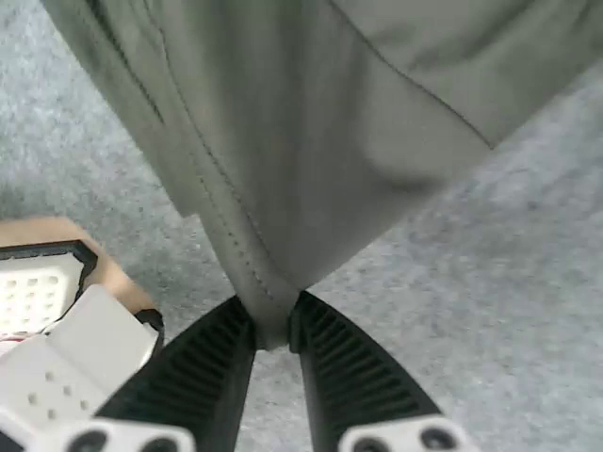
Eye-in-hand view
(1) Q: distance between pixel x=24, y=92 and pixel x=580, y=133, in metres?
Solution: 0.25 m
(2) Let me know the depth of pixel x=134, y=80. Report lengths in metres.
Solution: 0.17 m
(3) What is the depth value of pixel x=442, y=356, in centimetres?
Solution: 25 cm
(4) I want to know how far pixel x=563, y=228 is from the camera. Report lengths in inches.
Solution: 9 in
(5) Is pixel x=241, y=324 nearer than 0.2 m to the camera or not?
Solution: yes
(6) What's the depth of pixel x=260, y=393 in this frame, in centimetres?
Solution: 26 cm
